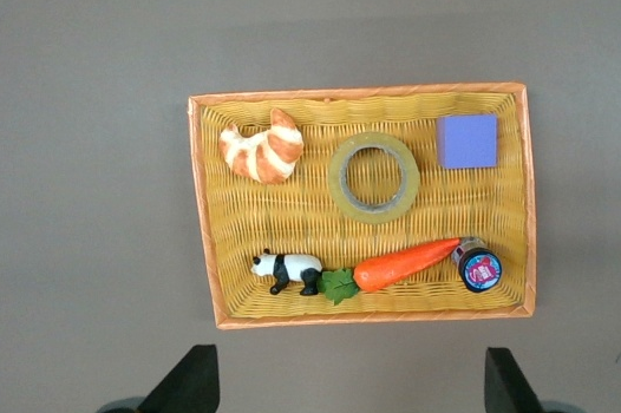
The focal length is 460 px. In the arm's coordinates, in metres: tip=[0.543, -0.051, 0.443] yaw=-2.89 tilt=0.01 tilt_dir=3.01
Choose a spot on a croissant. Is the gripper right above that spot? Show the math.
Croissant: pixel (265, 156)
Spot straight below the gripper: (370, 223)
Error right in the image ≈ -0.125 m
Error up in the image ≈ 0.086 m
Image right, in the arm's axes = (cos(yaw), sin(yaw)) = (cos(-2.89), sin(-2.89)) = (-0.969, -0.249)
Image up, in the arm's axes = (-sin(yaw), cos(yaw)) = (0.249, -0.969)
Move = error right × image right + error up × image up = -0.125 × (-0.969, -0.249) + 0.086 × (0.249, -0.969) = (0.143, -0.052) m
Goal = tip + move = (0.543, -0.051) + (0.143, -0.052) = (0.686, -0.103) m
Distance to move = √(0.143² + (-0.052)²) = 0.152 m
Lined up (within 0.02 m)? 0.152 ≥ 0.02, so no
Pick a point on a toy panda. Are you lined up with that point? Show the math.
Toy panda: pixel (288, 268)
Spot straight below the gripper: (370, 223)
Error right in the image ≈ -0.107 m
Error up in the image ≈ -0.057 m
Image right, in the arm's axes = (cos(yaw), sin(yaw)) = (cos(-2.89), sin(-2.89)) = (-0.969, -0.249)
Image up, in the arm's axes = (-sin(yaw), cos(yaw)) = (0.249, -0.969)
Move = error right × image right + error up × image up = -0.107 × (-0.969, -0.249) + (-0.057) × (0.249, -0.969) = (0.089, 0.082) m
Goal = tip + move = (0.543, -0.051) + (0.089, 0.082) = (0.632, 0.031) m
Distance to move = √(0.089² + 0.082²) = 0.121 m
Lined up (within 0.02 m)? 0.121 ≥ 0.02, so no
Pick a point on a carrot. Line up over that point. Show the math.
Carrot: pixel (378, 273)
Spot straight below the gripper: (370, 223)
Error right in the image ≈ 0.008 m
Error up in the image ≈ -0.065 m
Image right, in the arm's axes = (cos(yaw), sin(yaw)) = (cos(-2.89), sin(-2.89)) = (-0.969, -0.249)
Image up, in the arm's axes = (-sin(yaw), cos(yaw)) = (0.249, -0.969)
Move = error right × image right + error up × image up = 0.008 × (-0.969, -0.249) + (-0.065) × (0.249, -0.969) = (-0.024, 0.061) m
Goal = tip + move = (0.543, -0.051) + (-0.024, 0.061) = (0.519, 0.010) m
Distance to move = √((-0.024)² + 0.061²) = 0.066 m
Lined up before the move (within 0.02 m)? 0.066 ≥ 0.02, so no
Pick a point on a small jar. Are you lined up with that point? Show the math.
Small jar: pixel (479, 268)
Spot straight below the gripper: (370, 223)
Error right in the image ≈ 0.126 m
Error up in the image ≈ -0.050 m
Image right, in the arm's axes = (cos(yaw), sin(yaw)) = (cos(-2.89), sin(-2.89)) = (-0.969, -0.249)
Image up, in the arm's axes = (-sin(yaw), cos(yaw)) = (0.249, -0.969)
Move = error right × image right + error up × image up = 0.126 × (-0.969, -0.249) + (-0.050) × (0.249, -0.969) = (-0.135, 0.017) m
Goal = tip + move = (0.543, -0.051) + (-0.135, 0.017) = (0.408, -0.034) m
Distance to move = √((-0.135)² + 0.017²) = 0.136 m
Lined up (within 0.02 m)? 0.136 ≥ 0.02, so no
